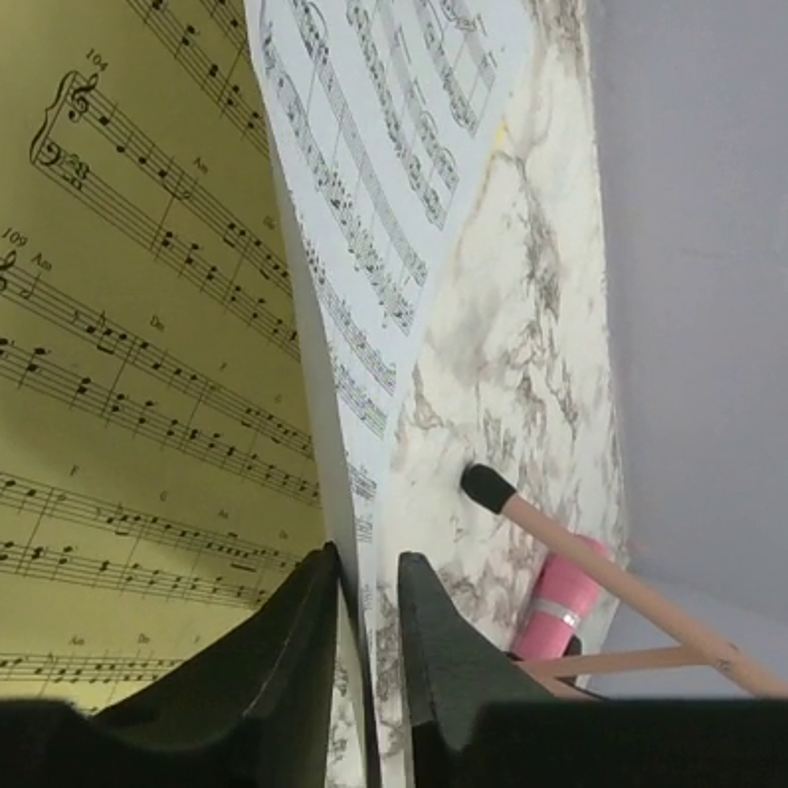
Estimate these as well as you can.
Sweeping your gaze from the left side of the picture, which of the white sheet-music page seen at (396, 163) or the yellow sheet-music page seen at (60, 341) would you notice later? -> The white sheet-music page.
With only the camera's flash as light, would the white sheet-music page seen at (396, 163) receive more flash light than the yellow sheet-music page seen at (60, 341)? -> No.
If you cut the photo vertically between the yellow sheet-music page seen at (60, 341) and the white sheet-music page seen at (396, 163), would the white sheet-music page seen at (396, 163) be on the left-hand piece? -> No.
